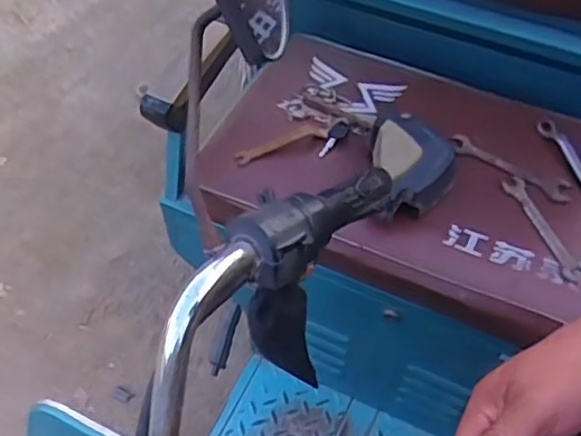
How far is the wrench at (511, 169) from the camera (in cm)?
80.0
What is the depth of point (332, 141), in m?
0.815
